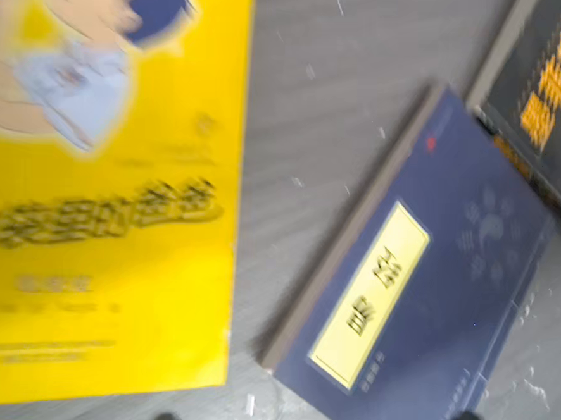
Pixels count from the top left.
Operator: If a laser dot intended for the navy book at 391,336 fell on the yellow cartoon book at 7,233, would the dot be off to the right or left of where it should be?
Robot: left
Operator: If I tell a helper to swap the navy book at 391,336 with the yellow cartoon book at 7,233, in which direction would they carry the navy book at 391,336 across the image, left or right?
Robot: left
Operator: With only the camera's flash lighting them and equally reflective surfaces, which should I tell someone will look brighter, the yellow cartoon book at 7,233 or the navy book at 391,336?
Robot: the yellow cartoon book
